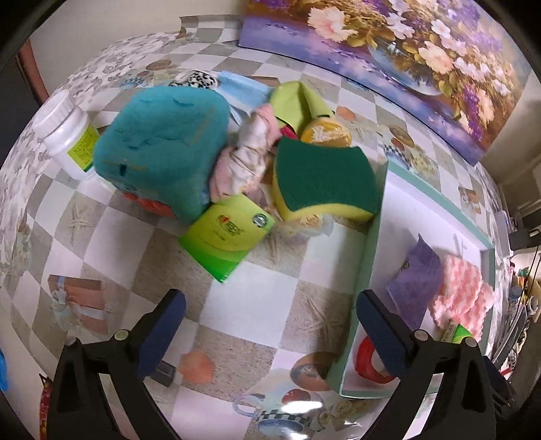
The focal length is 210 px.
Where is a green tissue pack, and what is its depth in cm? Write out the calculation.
Pixel: (233, 225)
Opposite edges: (199, 262), (254, 203)
Size in the image = √((254 - 199)² + (262 - 203)²) = 81 px
Physical size ≈ 6.2 cm
Distance from the camera = focal length × physical size / size in the image = 210 × 6.2 / 81 = 16.1 cm
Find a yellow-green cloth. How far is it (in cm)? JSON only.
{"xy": [296, 104], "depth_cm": 18.7}
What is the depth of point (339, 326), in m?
0.164
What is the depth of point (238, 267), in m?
0.168
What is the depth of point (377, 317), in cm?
8.2
